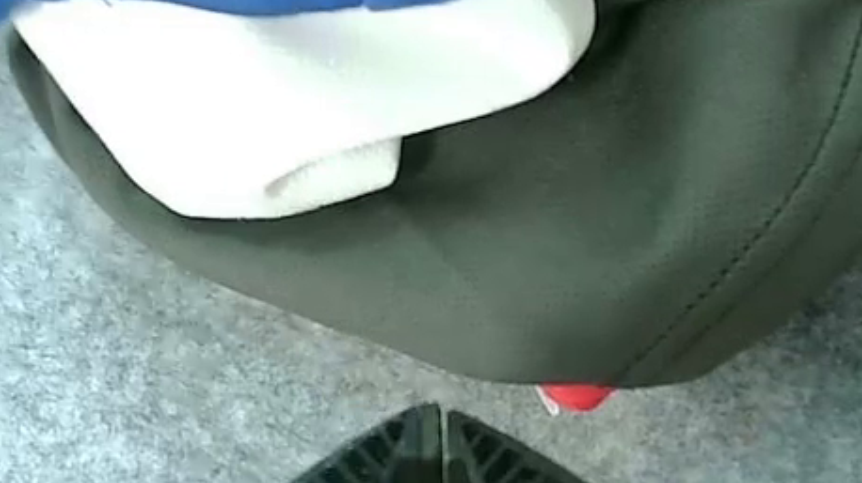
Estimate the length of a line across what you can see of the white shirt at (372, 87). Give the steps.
True size ≈ 8.4 cm
Edges: (81, 116), (568, 69)
Size in the image = √((568 - 81)² + (116 - 69)²) = 489 px
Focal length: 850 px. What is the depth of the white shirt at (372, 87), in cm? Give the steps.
Depth = focal length · true size / size in the image = 850 · 8.4 / 489 = 14.6 cm
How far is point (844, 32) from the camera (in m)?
0.143
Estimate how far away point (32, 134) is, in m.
0.222
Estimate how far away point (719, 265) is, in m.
0.137
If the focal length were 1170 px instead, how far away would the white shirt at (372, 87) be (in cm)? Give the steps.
Depth = focal length · true size / size in the image = 1170 · 8.4 / 489 = 20.1 cm
